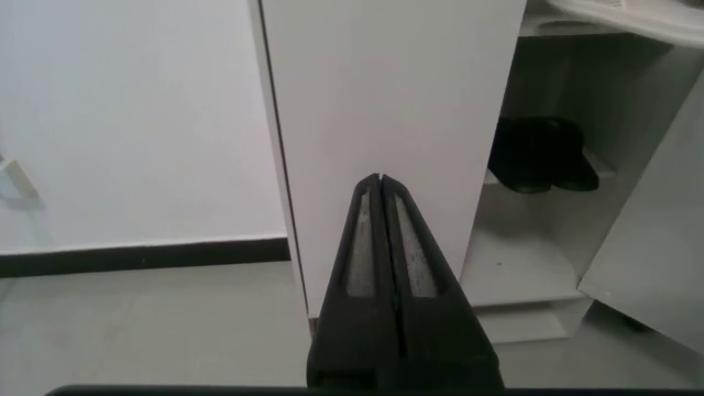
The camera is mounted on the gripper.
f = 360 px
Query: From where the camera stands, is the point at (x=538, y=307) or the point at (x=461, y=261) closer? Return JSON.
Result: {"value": "point at (x=461, y=261)"}
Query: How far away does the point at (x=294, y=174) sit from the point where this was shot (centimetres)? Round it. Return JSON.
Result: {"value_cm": 46}
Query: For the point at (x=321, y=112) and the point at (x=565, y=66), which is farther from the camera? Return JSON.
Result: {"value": "point at (x=565, y=66)"}
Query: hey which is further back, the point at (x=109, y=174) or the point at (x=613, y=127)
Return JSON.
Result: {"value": "point at (x=109, y=174)"}
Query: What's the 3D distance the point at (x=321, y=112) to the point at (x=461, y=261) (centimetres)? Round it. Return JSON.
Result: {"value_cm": 34}
